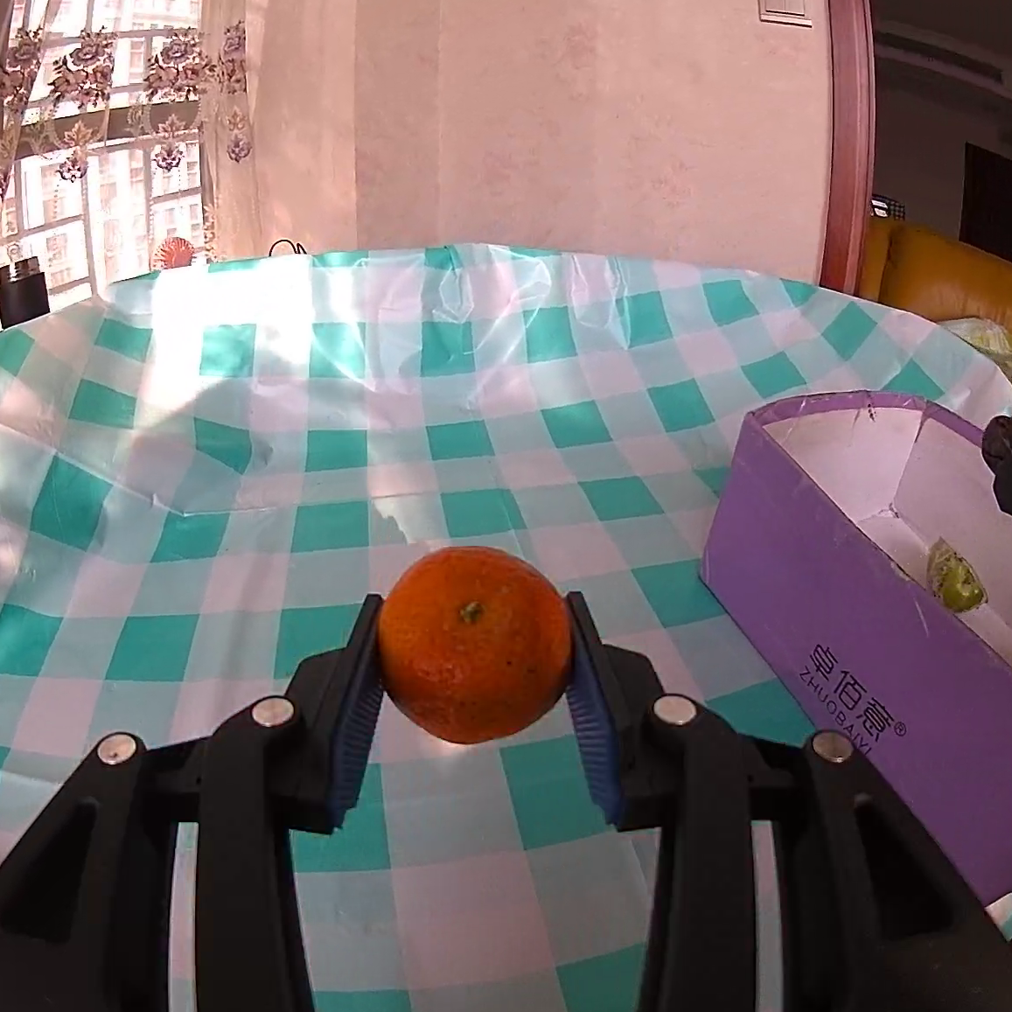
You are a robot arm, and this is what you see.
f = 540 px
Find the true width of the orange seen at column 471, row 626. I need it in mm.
approximately 36 mm
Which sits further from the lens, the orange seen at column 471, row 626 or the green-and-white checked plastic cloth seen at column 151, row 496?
the green-and-white checked plastic cloth
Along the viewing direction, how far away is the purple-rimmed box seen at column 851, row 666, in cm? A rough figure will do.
approximately 19 cm
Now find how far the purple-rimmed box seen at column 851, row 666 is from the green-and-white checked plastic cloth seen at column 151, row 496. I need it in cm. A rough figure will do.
approximately 47 cm
